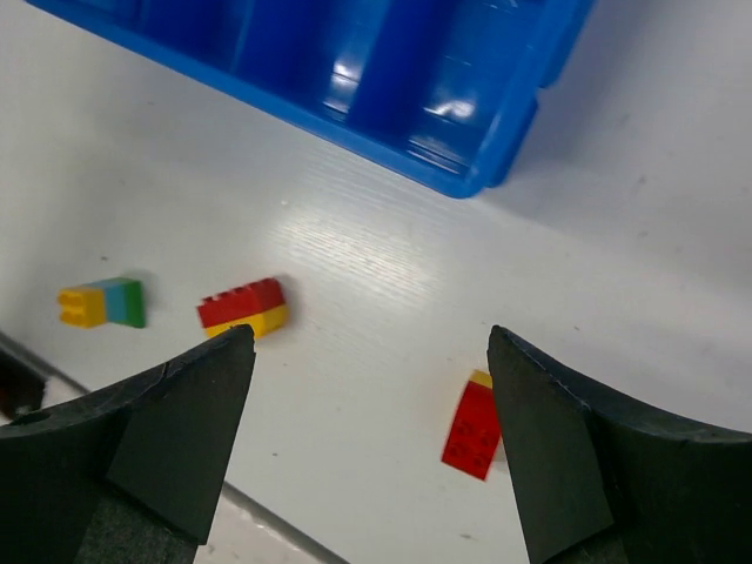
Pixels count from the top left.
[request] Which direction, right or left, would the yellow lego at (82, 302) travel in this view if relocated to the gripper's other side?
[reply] right
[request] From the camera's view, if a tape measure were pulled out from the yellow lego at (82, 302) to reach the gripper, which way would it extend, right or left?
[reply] right
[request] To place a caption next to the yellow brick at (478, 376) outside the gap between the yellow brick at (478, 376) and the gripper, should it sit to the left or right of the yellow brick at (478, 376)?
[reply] right
